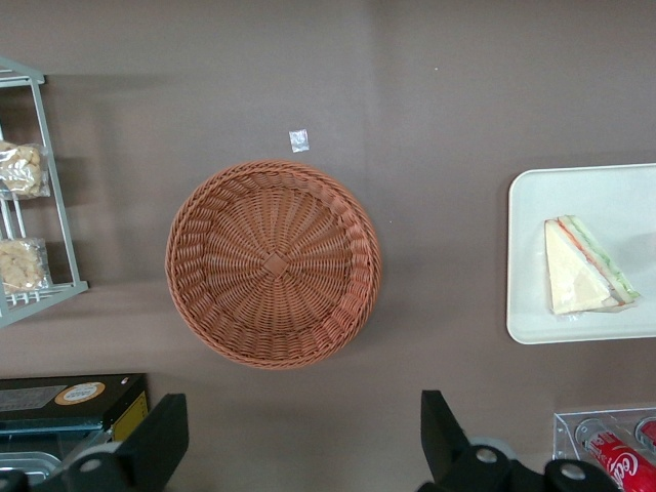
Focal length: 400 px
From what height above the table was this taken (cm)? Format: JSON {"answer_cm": 59.0}
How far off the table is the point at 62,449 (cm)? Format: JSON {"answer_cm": 14.0}
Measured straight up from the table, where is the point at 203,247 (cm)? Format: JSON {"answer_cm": 1.8}
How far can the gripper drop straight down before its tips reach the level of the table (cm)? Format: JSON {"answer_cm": 43.7}
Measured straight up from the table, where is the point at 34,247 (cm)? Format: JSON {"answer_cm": 10.1}
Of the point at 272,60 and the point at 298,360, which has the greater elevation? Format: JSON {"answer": "point at 298,360"}
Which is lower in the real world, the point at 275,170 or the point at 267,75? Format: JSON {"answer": "point at 267,75"}
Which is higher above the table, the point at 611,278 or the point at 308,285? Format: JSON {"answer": "point at 611,278"}
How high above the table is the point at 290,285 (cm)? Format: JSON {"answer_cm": 1.5}
